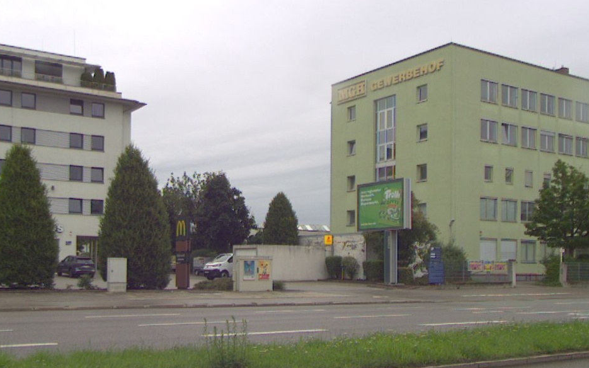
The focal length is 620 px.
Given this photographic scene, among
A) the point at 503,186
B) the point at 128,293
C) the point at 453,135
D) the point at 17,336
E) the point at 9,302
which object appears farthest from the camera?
the point at 503,186

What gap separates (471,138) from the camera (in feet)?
186

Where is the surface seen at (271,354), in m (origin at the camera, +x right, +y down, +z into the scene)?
(-0.28, 1.91, 7.13)

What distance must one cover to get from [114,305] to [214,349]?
41.2 ft

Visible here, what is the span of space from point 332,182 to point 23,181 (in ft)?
143

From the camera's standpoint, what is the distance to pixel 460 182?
5552cm

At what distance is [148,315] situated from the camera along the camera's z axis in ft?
49.3

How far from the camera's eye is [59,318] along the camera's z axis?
13.6m

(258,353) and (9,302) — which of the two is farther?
(9,302)

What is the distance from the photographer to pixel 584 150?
67628mm

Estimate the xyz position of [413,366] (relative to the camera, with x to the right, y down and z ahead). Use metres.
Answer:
(1.50, 2.25, 8.12)

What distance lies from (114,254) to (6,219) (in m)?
4.51

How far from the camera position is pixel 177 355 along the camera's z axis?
657cm

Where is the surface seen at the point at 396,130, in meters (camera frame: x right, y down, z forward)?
(8.84, -4.46, 59.04)

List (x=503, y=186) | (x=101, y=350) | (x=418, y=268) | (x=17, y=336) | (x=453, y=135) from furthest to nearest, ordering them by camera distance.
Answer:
1. (x=503, y=186)
2. (x=453, y=135)
3. (x=418, y=268)
4. (x=17, y=336)
5. (x=101, y=350)

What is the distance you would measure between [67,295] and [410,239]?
2421 centimetres

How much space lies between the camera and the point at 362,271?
139ft

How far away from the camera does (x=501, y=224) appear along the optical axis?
58.6 metres

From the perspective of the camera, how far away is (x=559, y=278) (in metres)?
45.2

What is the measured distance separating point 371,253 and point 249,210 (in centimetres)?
1373

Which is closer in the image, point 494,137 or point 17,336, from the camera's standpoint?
point 17,336

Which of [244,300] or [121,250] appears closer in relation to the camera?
[244,300]

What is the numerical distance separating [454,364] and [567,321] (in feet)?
11.2
